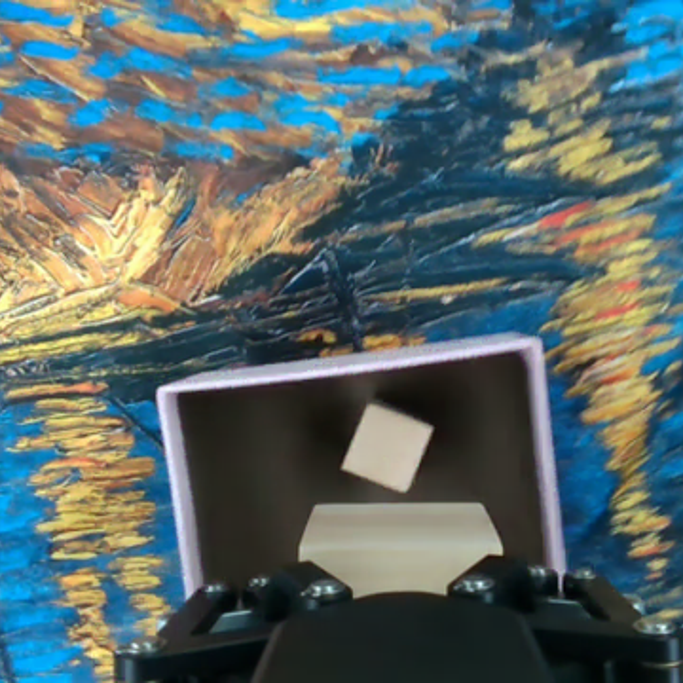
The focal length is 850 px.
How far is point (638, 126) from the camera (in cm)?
38.8
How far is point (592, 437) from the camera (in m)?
0.395
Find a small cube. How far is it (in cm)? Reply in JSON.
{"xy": [391, 437], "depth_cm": 36.9}
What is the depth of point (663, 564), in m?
0.408
